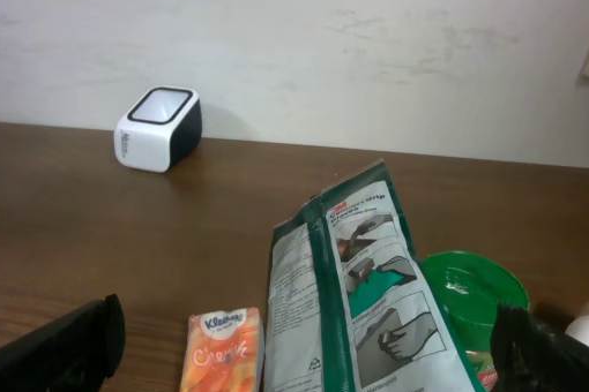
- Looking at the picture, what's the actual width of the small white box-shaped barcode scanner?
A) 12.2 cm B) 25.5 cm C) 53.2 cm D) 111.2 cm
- A
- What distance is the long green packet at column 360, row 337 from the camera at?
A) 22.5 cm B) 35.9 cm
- A
